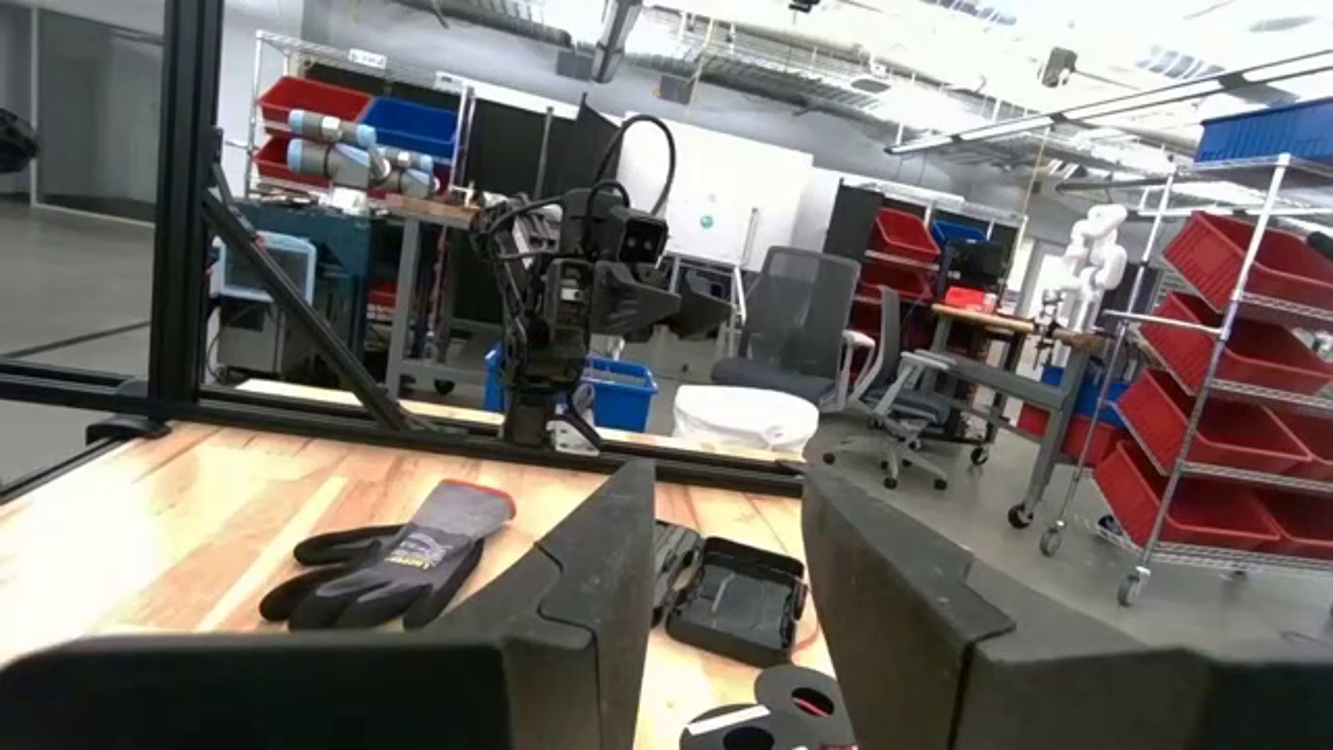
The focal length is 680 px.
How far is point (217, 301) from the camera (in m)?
2.35
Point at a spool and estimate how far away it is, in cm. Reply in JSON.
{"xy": [798, 690], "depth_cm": 39.4}
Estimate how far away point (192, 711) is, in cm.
3.5
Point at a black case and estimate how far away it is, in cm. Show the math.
Pixel: (738, 607)
Edge pixels: (690, 585), (796, 619)
Span in pixels = √((796 - 690)² + (619 - 585)²) = 111 px
Actual span ≈ 8.7 cm
Depth = focal length · actual span / span in pixels = 680 · 8.7 / 111 = 53.3 cm
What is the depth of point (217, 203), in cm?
64.0
